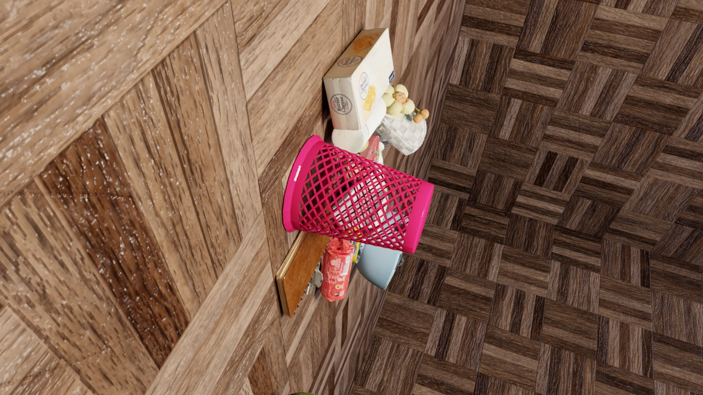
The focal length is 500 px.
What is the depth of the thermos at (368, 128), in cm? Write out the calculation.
Edge pixels: (332, 144), (386, 108)
Real span across the view ≈ 13.4 cm
Span in pixels = √((386 − 332)² + (144 − 108)²) = 65 px
Depth = focal length × real span / span in pixels = 500 × 13.4 / 65 = 103.1 cm
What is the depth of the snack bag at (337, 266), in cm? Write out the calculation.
Edge pixels: (341, 238), (329, 301)
Real span across the view ≈ 15.7 cm
Span in pixels = √((341 − 329)² + (301 − 238)²) = 64 px
Depth = focal length × real span / span in pixels = 500 × 15.7 / 64 = 122.7 cm
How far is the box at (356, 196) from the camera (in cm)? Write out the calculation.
Edge pixels: (332, 207), (387, 206)
Real span across the view ≈ 13.5 cm
Span in pixels = √((387 − 332)² + (207 − 206)²) = 55 px
Depth = focal length × real span / span in pixels = 500 × 13.5 / 55 = 122.7 cm
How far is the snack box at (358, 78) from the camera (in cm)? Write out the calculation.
Edge pixels: (388, 29), (333, 120)
Real span across the view ≈ 19.8 cm
Span in pixels = √((388 − 333)² + (120 − 29)²) = 106 px
Depth = focal length × real span / span in pixels = 500 × 19.8 / 106 = 93.4 cm
